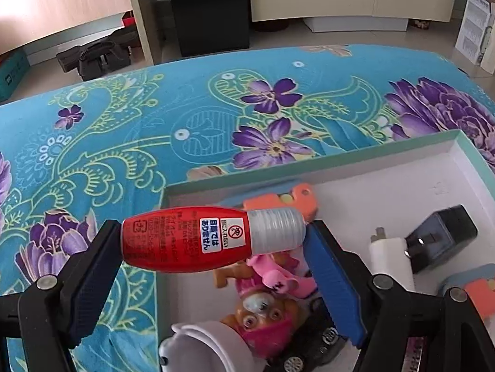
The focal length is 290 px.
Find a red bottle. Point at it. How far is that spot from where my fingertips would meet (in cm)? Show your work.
Where the fingertips would meet: at (214, 228), depth: about 12.9 cm
Red bottle: at (194, 239), depth: about 10.7 cm
Forward = object depth - fingertip depth = 10.7 - 12.9 = -2.2 cm
Right of the fingertips: about -0.8 cm
Down from the fingertips: about -0.2 cm
Distance = sqrt(forward^2 + right^2 + down^2) = sqrt((-2.2)^2 + (-0.8)^2 + (-0.2)^2) = 2.3 cm
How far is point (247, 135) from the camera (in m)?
0.28
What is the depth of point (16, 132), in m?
0.34
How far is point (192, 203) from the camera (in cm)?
22.7
